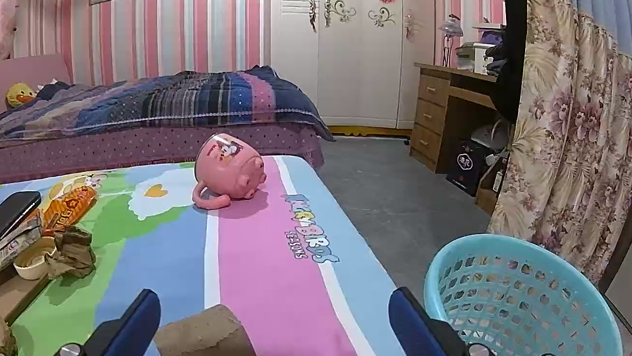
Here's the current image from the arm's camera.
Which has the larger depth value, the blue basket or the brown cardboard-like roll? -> blue basket
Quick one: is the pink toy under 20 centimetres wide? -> yes
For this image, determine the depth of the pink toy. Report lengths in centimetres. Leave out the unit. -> 35.7
